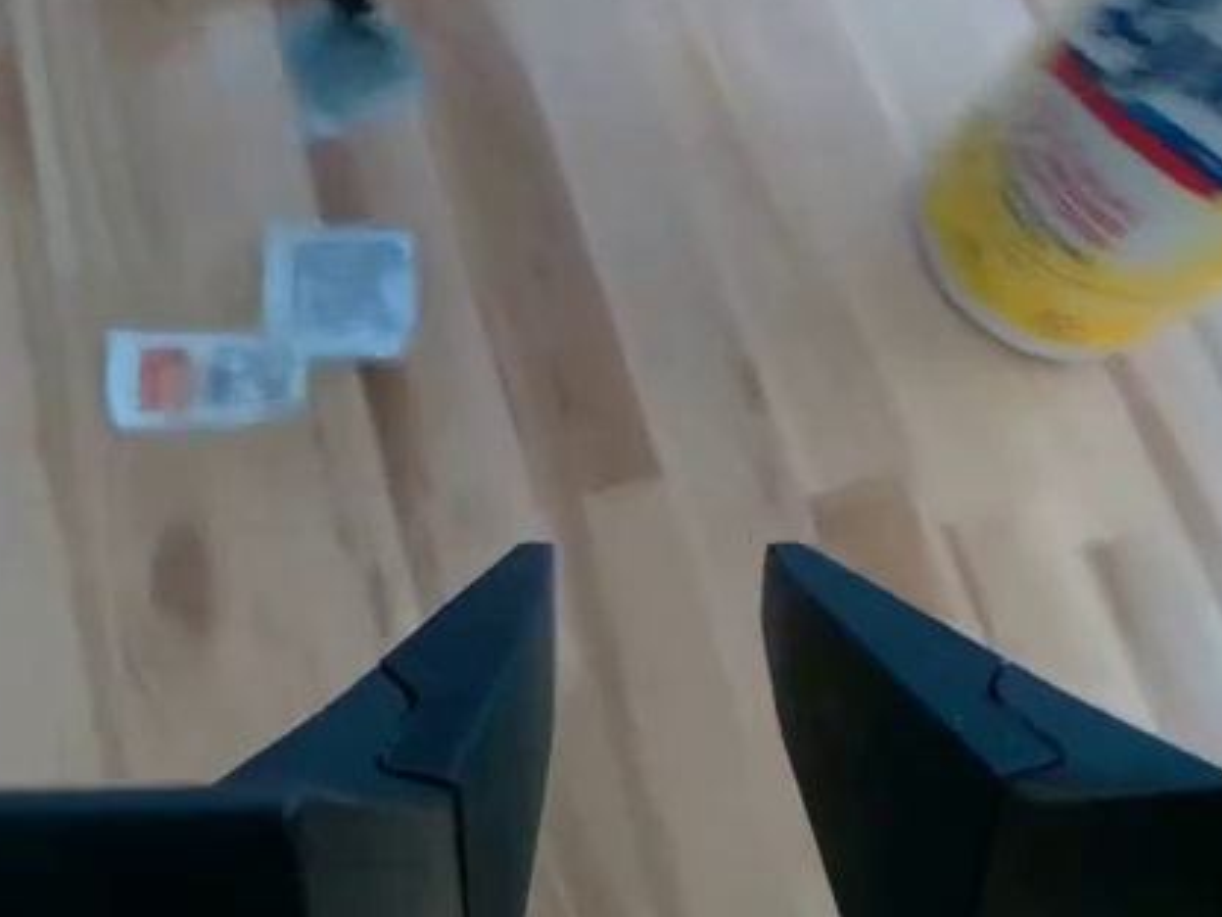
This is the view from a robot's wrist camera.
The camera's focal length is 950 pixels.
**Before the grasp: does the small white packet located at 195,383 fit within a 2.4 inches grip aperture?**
Yes.

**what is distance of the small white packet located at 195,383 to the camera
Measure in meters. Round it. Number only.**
0.30

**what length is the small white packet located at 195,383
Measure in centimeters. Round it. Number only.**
6

